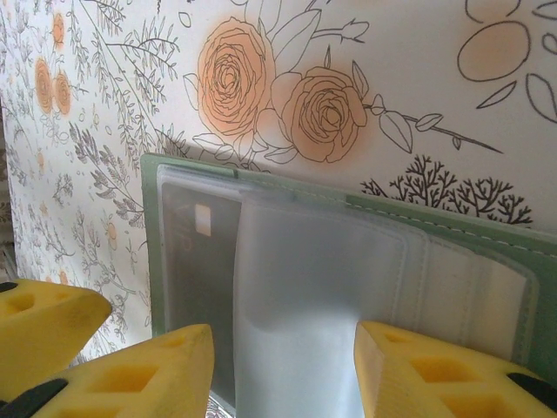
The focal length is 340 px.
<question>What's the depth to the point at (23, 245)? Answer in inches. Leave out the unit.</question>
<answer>15.5</answer>
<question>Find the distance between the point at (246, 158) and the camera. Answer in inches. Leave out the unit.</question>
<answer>4.7</answer>
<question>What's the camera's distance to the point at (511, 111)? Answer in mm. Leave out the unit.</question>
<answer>67</answer>
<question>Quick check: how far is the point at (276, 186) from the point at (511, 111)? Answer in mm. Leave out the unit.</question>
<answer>65</answer>
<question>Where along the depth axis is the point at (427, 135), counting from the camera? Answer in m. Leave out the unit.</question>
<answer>0.078</answer>
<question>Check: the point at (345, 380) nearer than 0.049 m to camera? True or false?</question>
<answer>False</answer>
